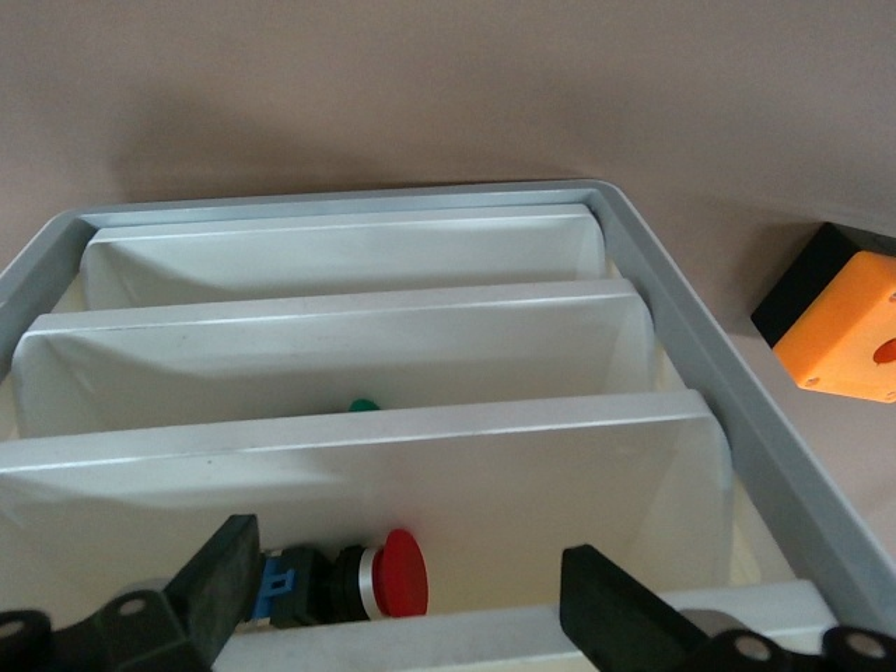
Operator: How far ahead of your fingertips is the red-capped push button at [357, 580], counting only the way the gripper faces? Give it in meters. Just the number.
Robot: 0.041
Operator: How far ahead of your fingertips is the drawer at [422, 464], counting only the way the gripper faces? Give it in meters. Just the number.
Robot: 0.021
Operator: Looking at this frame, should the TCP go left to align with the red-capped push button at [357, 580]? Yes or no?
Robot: Yes.
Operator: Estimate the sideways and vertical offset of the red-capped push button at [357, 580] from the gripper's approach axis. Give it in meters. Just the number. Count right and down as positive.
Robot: (-0.026, 0.033)
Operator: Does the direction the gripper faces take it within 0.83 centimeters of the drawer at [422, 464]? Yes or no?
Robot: No.
